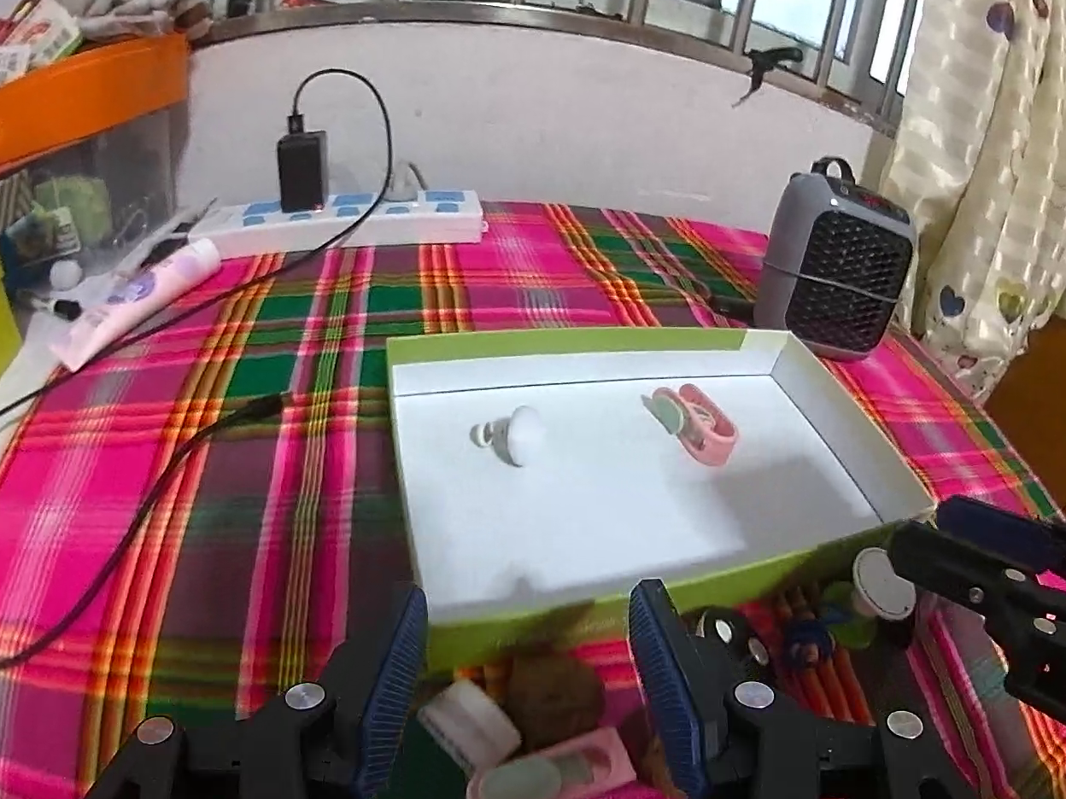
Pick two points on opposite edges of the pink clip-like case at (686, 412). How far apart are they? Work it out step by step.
True span: about 4.8 cm
Opposite edges: (663, 387), (729, 458)
Span in the image = sqrt((729 - 663)^2 + (458 - 387)^2) = 97 px
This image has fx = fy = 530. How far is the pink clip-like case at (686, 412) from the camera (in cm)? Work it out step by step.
Depth = focal length * true span / span in the image = 530 * 4.8 / 97 = 26.2 cm
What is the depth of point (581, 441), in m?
0.248
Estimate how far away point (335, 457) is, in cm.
22.4
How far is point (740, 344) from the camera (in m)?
0.287
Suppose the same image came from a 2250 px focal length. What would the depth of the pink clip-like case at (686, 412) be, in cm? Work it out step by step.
Depth = focal length * true span / span in the image = 2250 * 4.8 / 97 = 111.3 cm
